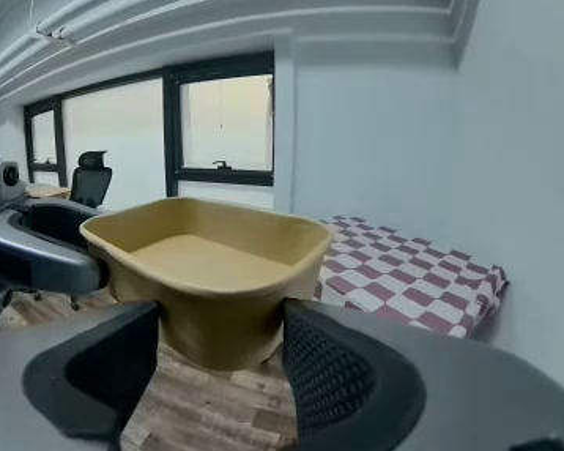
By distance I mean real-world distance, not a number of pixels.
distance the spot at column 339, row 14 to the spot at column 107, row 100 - 208.8 cm
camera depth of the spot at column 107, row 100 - 164.9 cm
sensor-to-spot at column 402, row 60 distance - 111.6 cm
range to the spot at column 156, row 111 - 162.2 cm
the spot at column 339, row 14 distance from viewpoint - 106.6 cm
